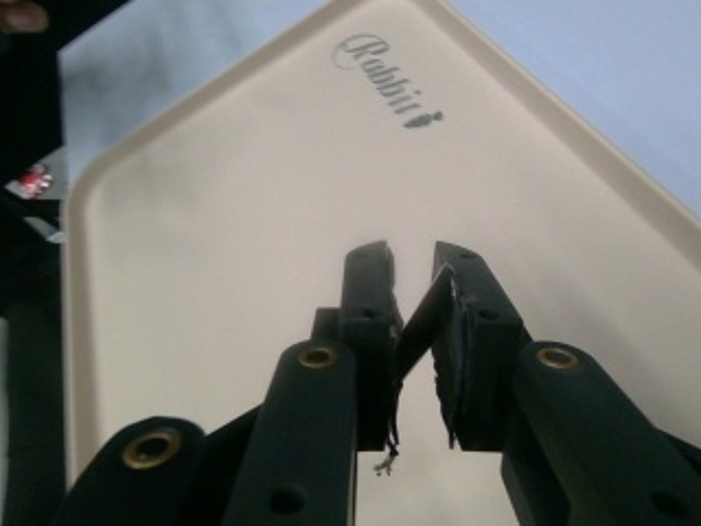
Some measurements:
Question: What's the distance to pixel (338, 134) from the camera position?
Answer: Close to 26.3 centimeters.

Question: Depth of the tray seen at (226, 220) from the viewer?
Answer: That's 26.6 centimeters.

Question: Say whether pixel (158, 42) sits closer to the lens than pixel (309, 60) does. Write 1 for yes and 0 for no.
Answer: 0

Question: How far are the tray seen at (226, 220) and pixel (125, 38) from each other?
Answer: About 27.2 centimeters.

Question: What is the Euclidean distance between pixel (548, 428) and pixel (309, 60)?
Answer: Just about 29.2 centimeters.

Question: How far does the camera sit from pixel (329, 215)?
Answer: It's 23.9 centimeters away.

